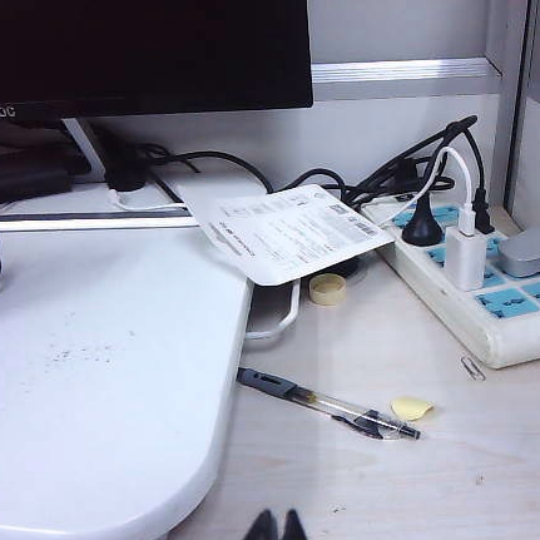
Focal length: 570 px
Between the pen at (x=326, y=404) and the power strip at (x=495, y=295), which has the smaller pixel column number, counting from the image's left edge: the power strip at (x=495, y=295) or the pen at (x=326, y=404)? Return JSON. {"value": "the pen"}
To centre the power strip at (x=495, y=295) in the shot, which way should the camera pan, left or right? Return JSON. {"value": "right"}
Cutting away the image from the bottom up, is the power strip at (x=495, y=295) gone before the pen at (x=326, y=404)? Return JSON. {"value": "no"}
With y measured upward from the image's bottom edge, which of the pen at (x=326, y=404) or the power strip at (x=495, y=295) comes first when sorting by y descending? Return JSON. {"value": "the power strip"}
